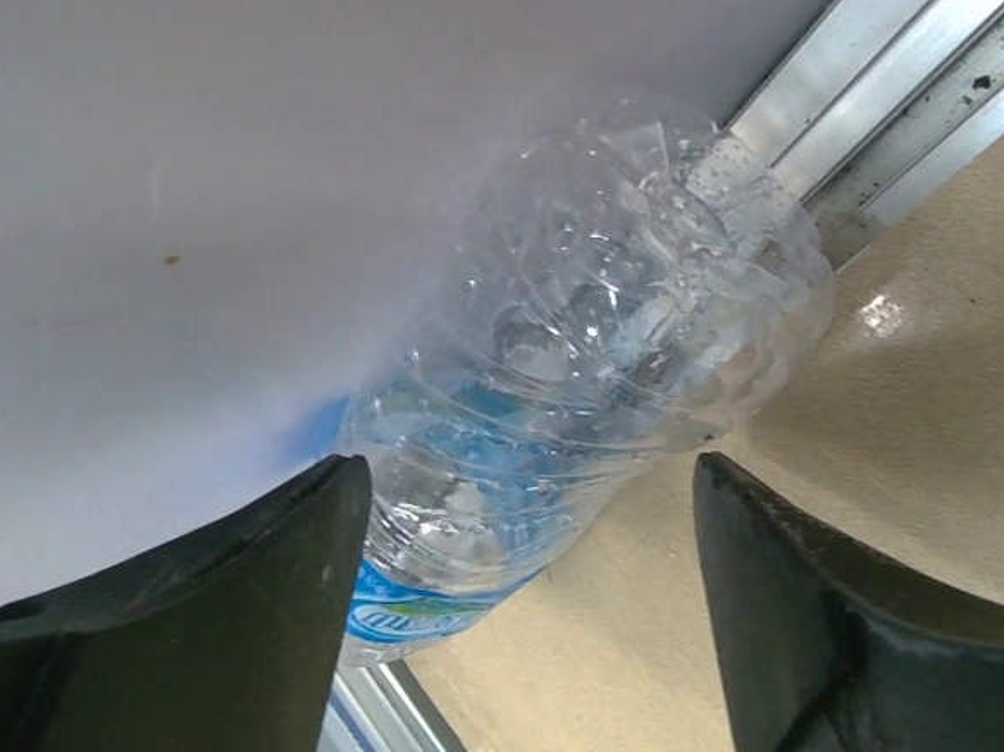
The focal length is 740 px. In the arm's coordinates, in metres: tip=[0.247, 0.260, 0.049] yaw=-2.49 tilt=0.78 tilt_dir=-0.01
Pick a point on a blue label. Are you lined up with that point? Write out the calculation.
Blue label: pixel (396, 613)
Spot straight below the gripper: (530, 466)
Error right in the image ≈ -0.032 m
Error up in the image ≈ -0.046 m
Image right, in the arm's axes = (cos(yaw), sin(yaw)) = (cos(-2.49), sin(-2.49)) = (-0.795, -0.606)
Image up, in the arm's axes = (-sin(yaw), cos(yaw)) = (0.606, -0.795)
Move = error right × image right + error up × image up = -0.032 × (-0.795, -0.606) + (-0.046) × (0.606, -0.795) = (-0.002, 0.056) m
Goal = tip + move = (0.247, 0.260) + (-0.002, 0.056) = (0.245, 0.316) m
Distance to move = √((-0.002)² + 0.056²) = 0.056 m
Lined up (within 0.02 m)? 0.056 ≥ 0.02, so no
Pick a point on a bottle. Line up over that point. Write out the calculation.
Bottle: pixel (624, 317)
Spot straight below the gripper: (530, 466)
Error right in the image ≈ 0.023 m
Error up in the image ≈ 0.039 m
Image right, in the arm's axes = (cos(yaw), sin(yaw)) = (cos(-2.49), sin(-2.49)) = (-0.795, -0.606)
Image up, in the arm's axes = (-sin(yaw), cos(yaw)) = (0.606, -0.795)
Move = error right × image right + error up × image up = 0.023 × (-0.795, -0.606) + 0.039 × (0.606, -0.795) = (0.005, -0.045) m
Goal = tip + move = (0.247, 0.260) + (0.005, -0.045) = (0.252, 0.215) m
Distance to move = √(0.005² + (-0.045)²) = 0.045 m
Lined up to begin with (within 0.02 m)? 0.045 ≥ 0.02, so no
